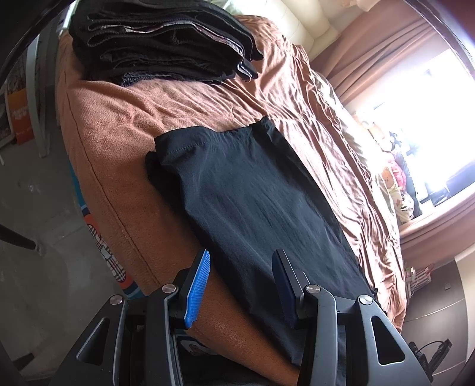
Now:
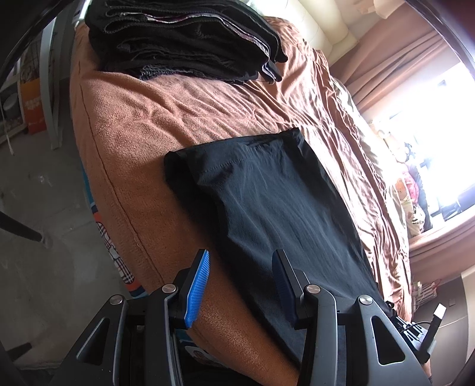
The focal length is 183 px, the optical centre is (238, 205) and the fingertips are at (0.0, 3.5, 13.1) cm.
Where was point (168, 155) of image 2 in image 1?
[148, 154]
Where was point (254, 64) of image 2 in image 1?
[230, 64]
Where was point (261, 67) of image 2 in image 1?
[237, 66]
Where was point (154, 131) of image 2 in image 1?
[136, 134]
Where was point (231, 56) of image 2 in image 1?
[207, 58]
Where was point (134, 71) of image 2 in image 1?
[116, 78]
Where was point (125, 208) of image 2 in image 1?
[113, 204]
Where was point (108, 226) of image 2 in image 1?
[98, 224]
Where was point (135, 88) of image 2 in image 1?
[118, 95]
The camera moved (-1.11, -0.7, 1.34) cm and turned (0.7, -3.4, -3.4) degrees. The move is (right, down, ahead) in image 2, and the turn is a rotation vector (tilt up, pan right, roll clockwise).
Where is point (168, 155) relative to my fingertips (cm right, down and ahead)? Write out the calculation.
In image 1: (148, 154)
Lens distortion: too large to triangulate
Depth ≈ 13.4 cm
Right of the camera ≈ -5.6 cm
Down from the camera ≈ -4.0 cm
From the fingertips = (right, down, depth) − fingertips = (-5.6, -4.0, 13.4) − (0.0, 3.5, 13.1) = (-5.6, -7.5, 0.3) cm
Is that point where the fingertips would close? no
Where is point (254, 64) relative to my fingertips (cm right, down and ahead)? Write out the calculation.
In image 1: (230, 64)
Lens distortion: too large to triangulate
Depth ≈ 21.4 cm
Right of the camera ≈ 2.4 cm
Down from the camera ≈ -21.3 cm
From the fingertips = (right, down, depth) − fingertips = (2.4, -21.3, 21.4) − (0.0, 3.5, 13.1) = (2.4, -24.8, 8.3) cm
Is that point where the fingertips would close? no
